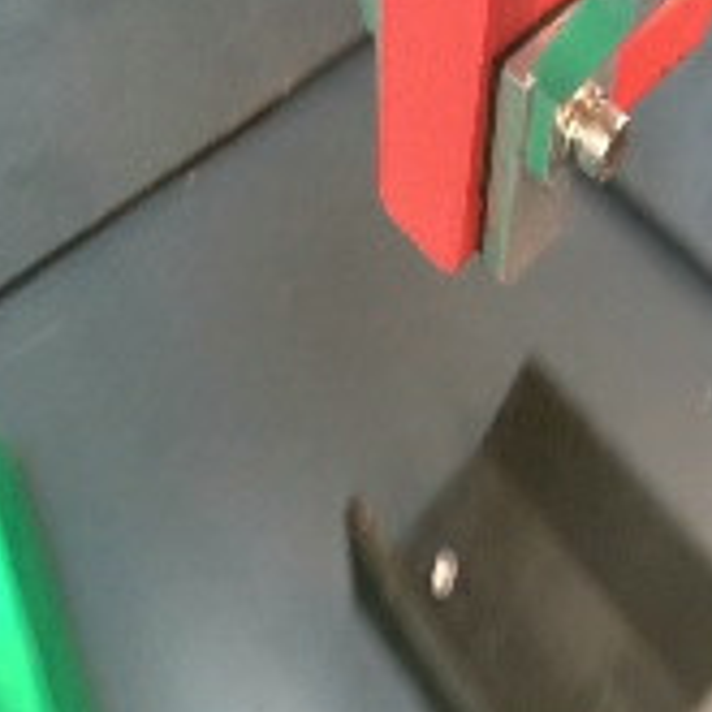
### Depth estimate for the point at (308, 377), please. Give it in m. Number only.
0.337

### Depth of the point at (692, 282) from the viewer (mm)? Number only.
350

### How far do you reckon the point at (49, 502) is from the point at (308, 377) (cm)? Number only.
12.2

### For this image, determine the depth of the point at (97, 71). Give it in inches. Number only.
14.3

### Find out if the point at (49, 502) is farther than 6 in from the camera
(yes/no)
yes

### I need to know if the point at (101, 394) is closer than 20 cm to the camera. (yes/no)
no

